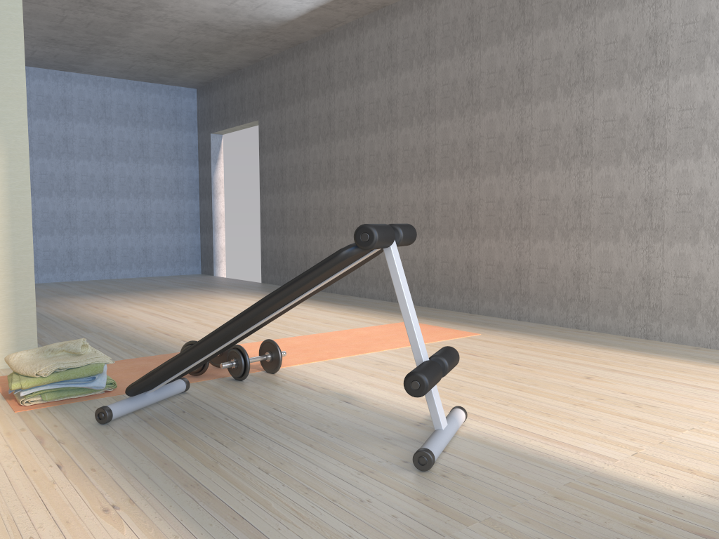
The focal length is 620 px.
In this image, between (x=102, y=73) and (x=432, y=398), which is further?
(x=102, y=73)

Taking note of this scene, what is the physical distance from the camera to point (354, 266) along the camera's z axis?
2248mm

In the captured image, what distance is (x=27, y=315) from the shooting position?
3323mm

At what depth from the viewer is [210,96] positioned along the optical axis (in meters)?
8.90

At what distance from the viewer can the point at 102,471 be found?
74.6 inches

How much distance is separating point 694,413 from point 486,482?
3.75 ft

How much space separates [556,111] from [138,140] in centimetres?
633

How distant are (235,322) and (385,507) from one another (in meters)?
0.85

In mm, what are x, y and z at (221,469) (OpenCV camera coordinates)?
(-423, 613, 1911)

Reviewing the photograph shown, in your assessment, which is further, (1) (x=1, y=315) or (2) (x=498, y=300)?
(2) (x=498, y=300)

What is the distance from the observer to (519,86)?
4650mm

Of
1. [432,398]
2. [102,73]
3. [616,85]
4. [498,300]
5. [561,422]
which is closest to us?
[432,398]

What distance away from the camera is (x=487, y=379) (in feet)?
9.80

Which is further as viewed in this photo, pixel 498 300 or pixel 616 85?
pixel 498 300

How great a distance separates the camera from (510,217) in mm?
4779

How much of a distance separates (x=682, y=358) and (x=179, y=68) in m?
6.91

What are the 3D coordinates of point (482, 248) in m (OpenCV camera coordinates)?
(0.99, -0.17, 5.02)

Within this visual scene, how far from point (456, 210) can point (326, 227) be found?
194 centimetres

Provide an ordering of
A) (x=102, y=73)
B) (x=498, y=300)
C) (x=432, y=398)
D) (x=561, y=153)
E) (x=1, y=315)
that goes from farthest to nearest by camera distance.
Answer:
(x=102, y=73) → (x=498, y=300) → (x=561, y=153) → (x=1, y=315) → (x=432, y=398)

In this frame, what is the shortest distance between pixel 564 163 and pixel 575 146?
14cm

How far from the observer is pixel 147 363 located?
11.0ft

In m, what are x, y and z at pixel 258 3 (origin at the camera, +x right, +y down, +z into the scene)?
(-0.93, -2.44, 5.71)

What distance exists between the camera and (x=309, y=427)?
230 cm
